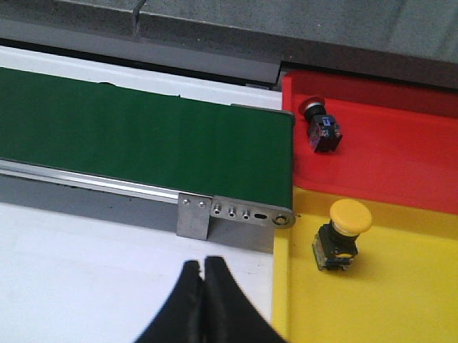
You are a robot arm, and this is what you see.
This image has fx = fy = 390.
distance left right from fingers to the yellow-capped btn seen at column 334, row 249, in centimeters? 12.4 cm right, roughly.
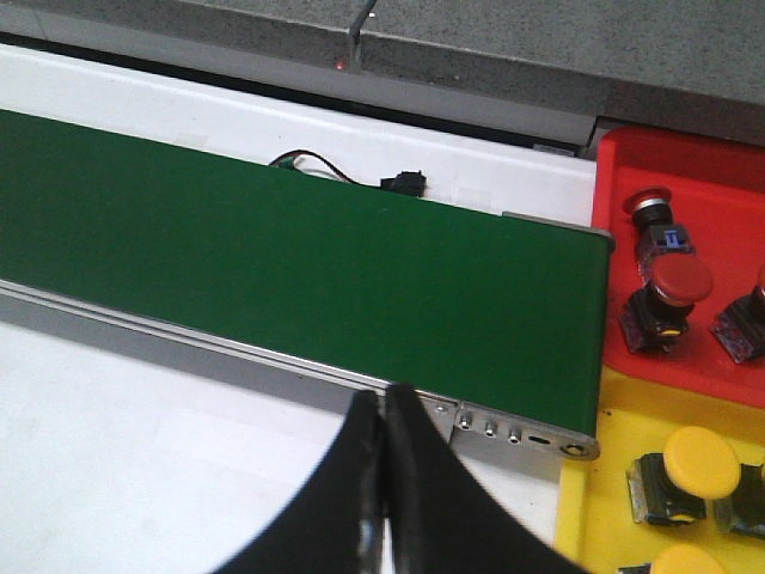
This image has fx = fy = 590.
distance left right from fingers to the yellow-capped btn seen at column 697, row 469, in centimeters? 16.1 cm right, roughly.
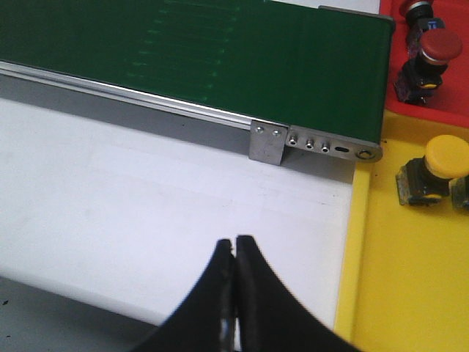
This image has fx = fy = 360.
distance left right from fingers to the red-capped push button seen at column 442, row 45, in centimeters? 19.1 cm right, roughly.
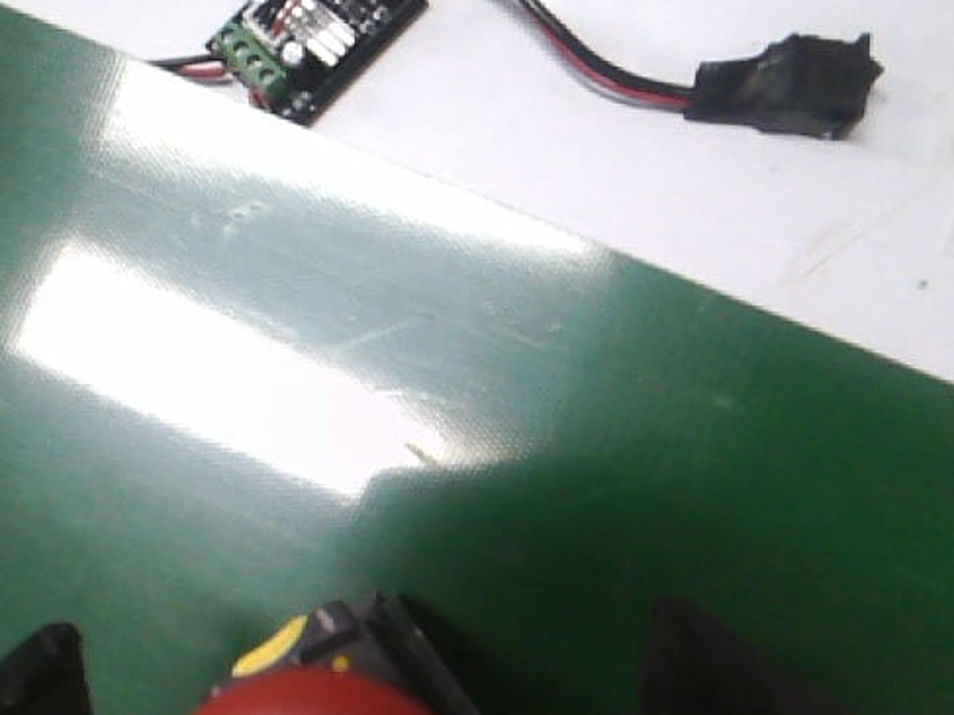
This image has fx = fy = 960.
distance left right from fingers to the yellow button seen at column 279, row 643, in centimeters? 1.4 cm left, roughly.
